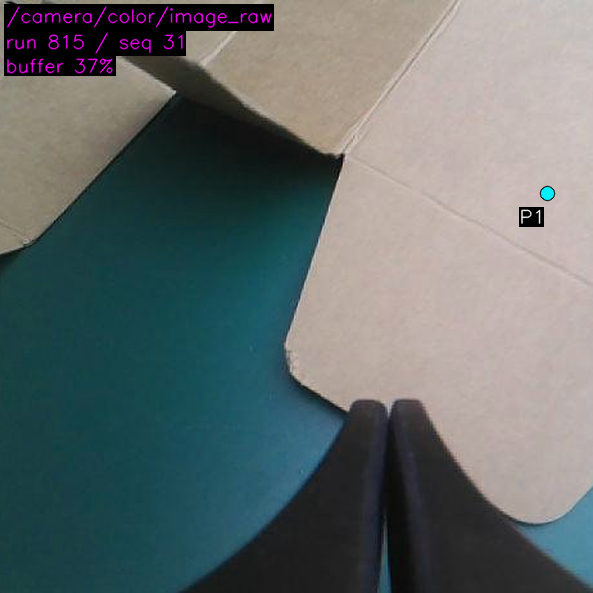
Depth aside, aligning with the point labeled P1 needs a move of 7 cm to the right and 1 cm up.
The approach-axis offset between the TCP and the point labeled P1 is 18 cm.
